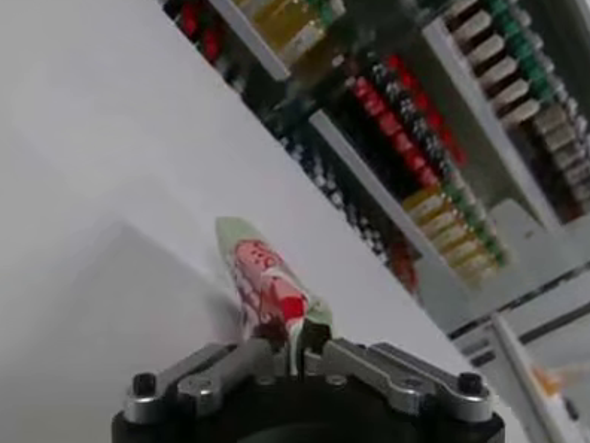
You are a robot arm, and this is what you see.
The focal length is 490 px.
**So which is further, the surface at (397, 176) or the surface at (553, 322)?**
the surface at (553, 322)

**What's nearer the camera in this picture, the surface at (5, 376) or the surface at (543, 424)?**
the surface at (5, 376)

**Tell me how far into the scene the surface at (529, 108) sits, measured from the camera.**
roughly 1.4 m

